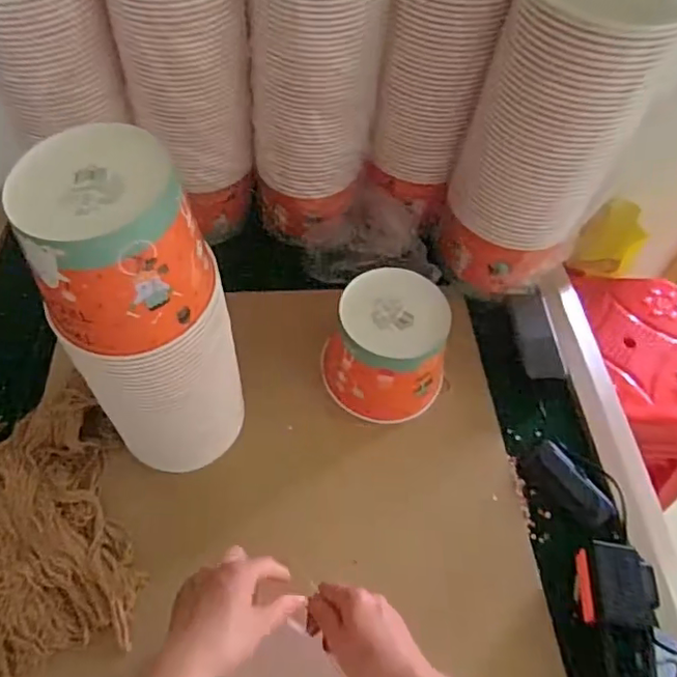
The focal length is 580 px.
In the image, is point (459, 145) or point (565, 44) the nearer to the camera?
point (565, 44)

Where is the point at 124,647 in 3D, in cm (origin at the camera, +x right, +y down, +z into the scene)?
(-22.4, 31.7, 62.0)

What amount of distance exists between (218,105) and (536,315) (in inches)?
19.42

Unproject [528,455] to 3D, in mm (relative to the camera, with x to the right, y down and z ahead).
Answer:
(226, 138, 769)

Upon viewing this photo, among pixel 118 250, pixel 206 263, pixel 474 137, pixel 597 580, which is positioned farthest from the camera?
pixel 474 137

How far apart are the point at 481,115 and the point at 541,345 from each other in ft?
0.987

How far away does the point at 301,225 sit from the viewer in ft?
2.791

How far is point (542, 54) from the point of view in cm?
60.9

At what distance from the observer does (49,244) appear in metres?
0.386

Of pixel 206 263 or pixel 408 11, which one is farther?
pixel 408 11

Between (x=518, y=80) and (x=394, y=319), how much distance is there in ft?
0.977

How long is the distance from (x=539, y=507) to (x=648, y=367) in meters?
0.442

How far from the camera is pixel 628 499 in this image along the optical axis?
0.737 meters

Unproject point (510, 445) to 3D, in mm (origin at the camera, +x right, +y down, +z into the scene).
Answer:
(209, 128, 781)

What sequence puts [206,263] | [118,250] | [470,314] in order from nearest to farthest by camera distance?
[118,250], [206,263], [470,314]

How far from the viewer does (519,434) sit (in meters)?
0.781

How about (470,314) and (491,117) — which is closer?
(491,117)

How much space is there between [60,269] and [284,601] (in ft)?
1.074

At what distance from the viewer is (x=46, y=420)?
674 mm

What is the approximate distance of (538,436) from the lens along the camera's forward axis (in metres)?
0.770

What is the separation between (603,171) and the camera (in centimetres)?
71.7

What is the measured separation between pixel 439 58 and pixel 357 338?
34.8 centimetres

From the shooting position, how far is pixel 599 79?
580mm
